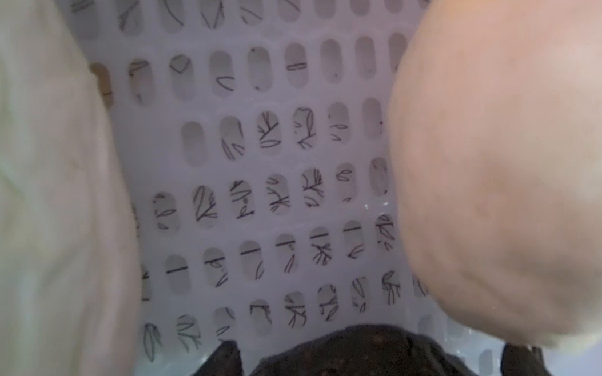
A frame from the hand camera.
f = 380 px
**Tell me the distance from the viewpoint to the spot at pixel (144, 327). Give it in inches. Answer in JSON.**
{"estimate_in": 4.5}

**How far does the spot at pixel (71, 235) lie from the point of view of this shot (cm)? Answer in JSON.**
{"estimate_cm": 7.6}

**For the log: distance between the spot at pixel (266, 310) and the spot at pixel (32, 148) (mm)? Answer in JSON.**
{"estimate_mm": 68}

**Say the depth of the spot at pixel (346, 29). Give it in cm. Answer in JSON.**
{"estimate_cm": 9.9}

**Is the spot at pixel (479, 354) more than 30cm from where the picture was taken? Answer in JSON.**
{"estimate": false}

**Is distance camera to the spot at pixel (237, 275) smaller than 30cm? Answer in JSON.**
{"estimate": true}

